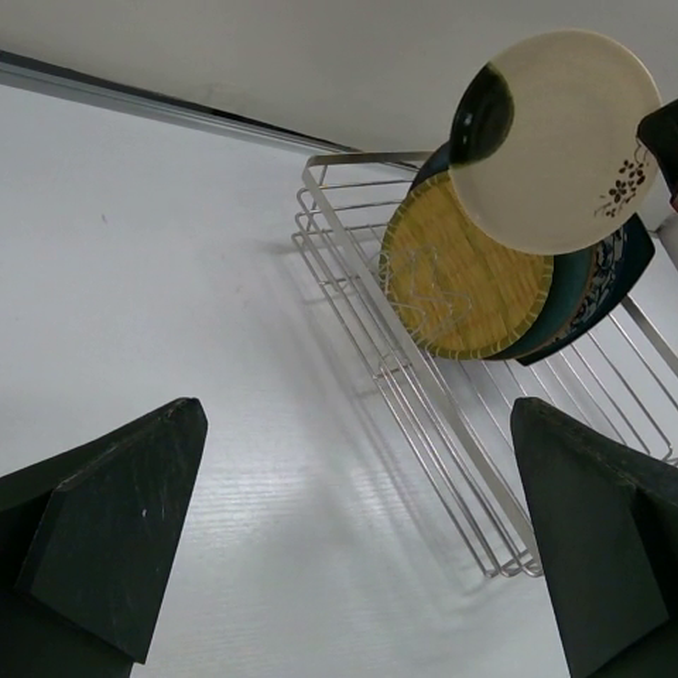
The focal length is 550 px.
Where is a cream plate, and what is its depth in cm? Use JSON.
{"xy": [552, 170], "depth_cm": 39.3}
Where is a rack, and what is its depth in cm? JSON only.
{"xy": [619, 380], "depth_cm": 68.9}
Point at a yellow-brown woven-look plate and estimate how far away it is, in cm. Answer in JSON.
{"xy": [465, 293], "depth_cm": 52.0}
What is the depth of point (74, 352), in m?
0.415
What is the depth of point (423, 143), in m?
0.748
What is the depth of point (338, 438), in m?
0.475
